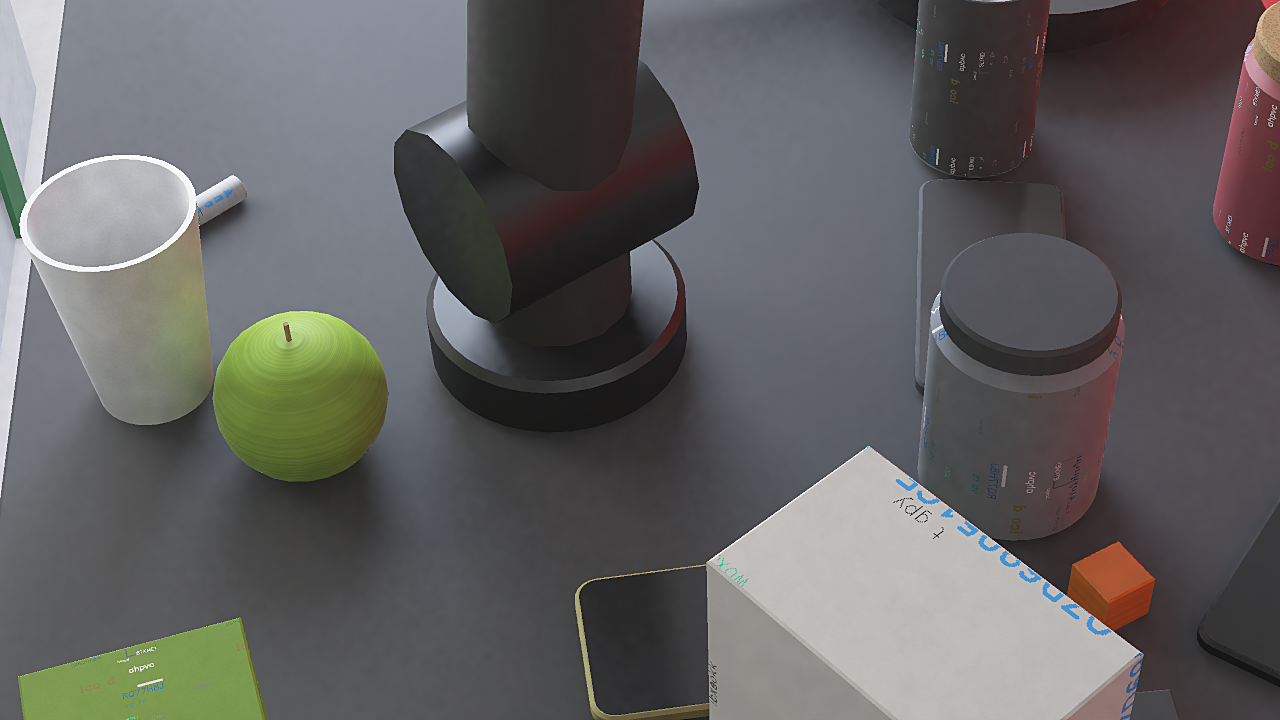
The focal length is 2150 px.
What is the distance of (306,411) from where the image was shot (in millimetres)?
962

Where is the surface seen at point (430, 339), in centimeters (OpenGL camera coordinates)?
(-10.2, 1.0, -104.7)

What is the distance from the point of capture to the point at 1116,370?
919 mm

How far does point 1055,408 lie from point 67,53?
0.645m

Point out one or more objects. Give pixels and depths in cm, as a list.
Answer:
- block (1111, 586): 92.1 cm

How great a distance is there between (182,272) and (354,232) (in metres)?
0.165

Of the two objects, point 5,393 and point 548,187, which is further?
point 5,393

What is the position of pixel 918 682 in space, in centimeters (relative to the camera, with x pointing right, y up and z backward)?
(7.1, -8.2, -54.9)

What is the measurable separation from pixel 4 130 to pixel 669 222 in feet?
5.438

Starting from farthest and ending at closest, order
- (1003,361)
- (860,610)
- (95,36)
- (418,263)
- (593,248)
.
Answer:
(95,36), (418,263), (593,248), (1003,361), (860,610)

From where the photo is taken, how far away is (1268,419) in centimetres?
101.9

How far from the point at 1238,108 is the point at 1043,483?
0.792ft

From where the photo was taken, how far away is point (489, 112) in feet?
3.015

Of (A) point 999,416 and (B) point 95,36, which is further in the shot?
(B) point 95,36

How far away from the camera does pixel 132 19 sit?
1.272 metres

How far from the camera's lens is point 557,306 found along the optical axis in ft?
3.286

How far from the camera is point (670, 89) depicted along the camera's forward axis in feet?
3.966

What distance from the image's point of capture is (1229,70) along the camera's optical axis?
120.4cm
